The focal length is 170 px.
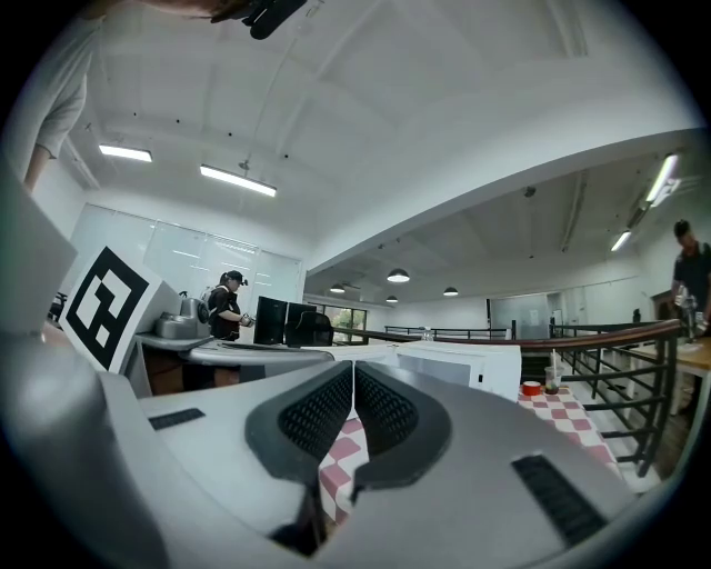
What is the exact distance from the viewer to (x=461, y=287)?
5173 millimetres

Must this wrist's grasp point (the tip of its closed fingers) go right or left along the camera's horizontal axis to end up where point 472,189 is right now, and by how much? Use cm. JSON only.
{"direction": "right", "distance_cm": 95.6}

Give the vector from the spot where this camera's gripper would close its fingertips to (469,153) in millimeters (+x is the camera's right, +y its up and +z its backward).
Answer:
(1057, 1256, -1043)

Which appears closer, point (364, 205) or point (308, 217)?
point (364, 205)

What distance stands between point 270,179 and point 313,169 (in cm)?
94.8

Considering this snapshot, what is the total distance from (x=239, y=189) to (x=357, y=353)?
13.584ft

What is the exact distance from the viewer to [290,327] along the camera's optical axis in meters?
1.32

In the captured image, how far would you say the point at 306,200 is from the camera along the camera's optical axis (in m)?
3.51

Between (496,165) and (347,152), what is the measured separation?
7.648 ft

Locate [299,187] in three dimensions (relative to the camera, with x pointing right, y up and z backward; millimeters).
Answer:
(-1195, 2014, -3137)

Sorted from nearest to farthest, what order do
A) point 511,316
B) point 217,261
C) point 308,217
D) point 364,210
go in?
point 364,210 < point 217,261 < point 308,217 < point 511,316

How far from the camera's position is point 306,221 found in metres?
3.81

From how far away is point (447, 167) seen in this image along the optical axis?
134.2 centimetres

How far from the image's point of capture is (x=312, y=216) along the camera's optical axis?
3924 mm

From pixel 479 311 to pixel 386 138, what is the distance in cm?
543.1

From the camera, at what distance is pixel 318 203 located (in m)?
3.64

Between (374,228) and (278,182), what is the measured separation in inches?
97.22

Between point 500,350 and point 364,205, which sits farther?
point 364,205

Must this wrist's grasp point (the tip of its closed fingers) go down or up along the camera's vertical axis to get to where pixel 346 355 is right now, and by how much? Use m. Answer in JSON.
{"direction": "down", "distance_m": 0.170}

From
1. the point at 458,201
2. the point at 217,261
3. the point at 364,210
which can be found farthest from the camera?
the point at 217,261

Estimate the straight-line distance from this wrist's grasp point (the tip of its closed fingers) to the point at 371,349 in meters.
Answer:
0.49

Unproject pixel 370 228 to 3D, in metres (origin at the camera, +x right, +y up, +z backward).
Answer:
(0.186, 0.723, -2.142)

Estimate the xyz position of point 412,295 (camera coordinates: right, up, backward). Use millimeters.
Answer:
(2092, -442, -6030)

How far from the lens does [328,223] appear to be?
11.125 feet

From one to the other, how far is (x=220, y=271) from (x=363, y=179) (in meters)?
3.10

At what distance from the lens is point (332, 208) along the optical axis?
334.1 centimetres
